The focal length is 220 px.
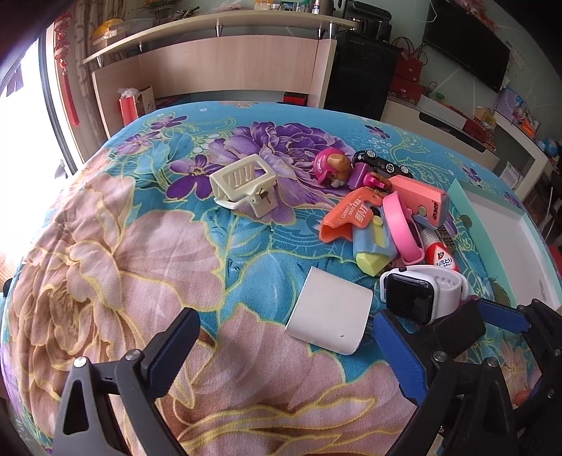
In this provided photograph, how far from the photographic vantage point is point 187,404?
90 millimetres

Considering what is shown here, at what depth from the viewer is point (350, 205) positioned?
6.61 inches

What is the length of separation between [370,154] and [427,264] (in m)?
0.131

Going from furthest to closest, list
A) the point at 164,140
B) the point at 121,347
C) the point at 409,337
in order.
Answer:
the point at 164,140 → the point at 121,347 → the point at 409,337

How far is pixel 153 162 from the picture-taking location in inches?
8.08

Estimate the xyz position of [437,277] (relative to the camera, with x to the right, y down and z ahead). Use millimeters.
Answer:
(97, 19, 112)

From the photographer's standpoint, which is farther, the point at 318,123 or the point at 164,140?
the point at 318,123

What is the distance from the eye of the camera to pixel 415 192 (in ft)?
0.557

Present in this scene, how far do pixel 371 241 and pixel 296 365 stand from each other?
3.98 inches

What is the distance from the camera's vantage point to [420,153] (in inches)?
12.02

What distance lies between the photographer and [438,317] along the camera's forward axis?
103 millimetres

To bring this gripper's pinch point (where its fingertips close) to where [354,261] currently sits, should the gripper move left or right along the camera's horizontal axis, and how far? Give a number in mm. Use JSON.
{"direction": "right", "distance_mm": 54}

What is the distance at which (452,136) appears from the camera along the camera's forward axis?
1.042 meters

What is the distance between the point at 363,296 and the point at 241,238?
9.7cm

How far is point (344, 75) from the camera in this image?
0.876 meters

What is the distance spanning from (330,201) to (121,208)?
0.663ft

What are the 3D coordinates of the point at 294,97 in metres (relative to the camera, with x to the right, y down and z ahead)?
(0.059, -0.984, 1.165)

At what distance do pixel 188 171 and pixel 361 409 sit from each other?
0.250m

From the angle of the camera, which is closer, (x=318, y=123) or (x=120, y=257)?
(x=120, y=257)

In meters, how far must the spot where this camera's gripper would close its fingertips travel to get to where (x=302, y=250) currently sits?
0.047

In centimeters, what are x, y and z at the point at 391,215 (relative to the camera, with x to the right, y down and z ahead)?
(8.3, -2.5, 15.4)

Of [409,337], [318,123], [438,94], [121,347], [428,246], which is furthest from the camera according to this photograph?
[438,94]

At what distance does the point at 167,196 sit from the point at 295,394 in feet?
0.634

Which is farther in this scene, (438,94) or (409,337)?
(438,94)

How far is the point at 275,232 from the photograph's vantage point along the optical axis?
0.554ft

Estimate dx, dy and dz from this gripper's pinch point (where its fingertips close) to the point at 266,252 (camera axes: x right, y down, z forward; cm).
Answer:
(-1.4, -3.1, 2.6)

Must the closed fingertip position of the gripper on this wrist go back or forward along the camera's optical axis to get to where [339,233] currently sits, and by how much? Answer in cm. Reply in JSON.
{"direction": "forward", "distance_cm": 4.1}
